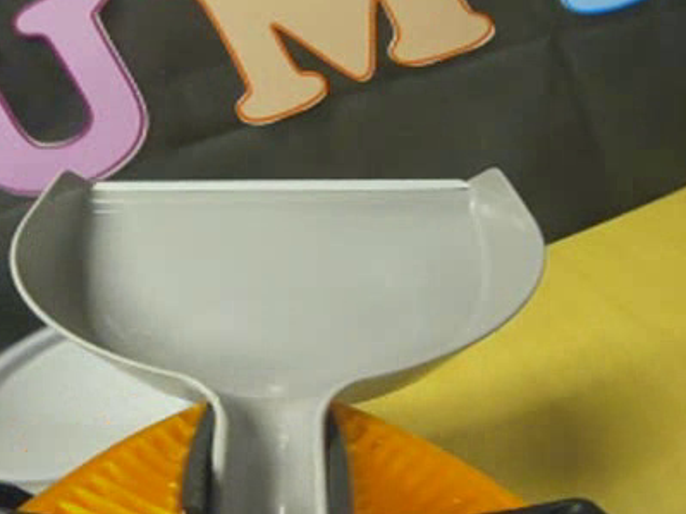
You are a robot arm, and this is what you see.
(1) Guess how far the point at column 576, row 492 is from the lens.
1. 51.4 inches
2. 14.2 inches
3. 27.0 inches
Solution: 2
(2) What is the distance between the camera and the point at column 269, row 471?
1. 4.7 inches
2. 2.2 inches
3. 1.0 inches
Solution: 1
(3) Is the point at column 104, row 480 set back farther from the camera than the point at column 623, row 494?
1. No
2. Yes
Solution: 1
